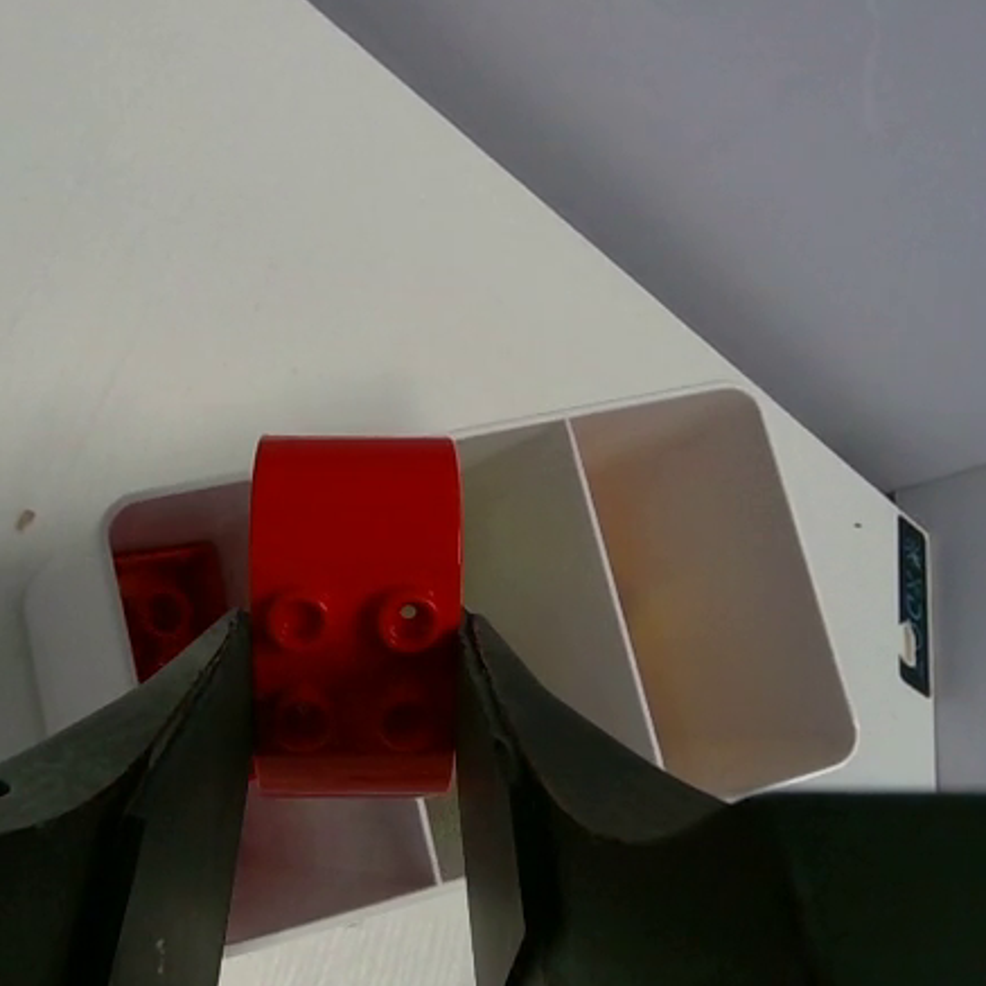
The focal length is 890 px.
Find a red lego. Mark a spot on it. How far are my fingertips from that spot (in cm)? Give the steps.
Where the fingertips would meet: at (355, 633), depth ~ 14.9 cm
Red lego: at (355, 565), depth ~ 13.1 cm
Forward = object depth - fingertip depth = 13.1 - 14.9 = -1.8 cm
Right of the fingertips ~ 0.1 cm
Down from the fingertips ~ -1.2 cm
Straight-line distance = sqrt(forward**2 + right**2 + down**2) = sqrt((-1.8)**2 + 0.1**2 + (-1.2)**2) = 2.2 cm
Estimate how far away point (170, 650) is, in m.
0.228
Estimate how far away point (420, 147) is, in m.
0.374
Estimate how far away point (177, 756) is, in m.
0.091
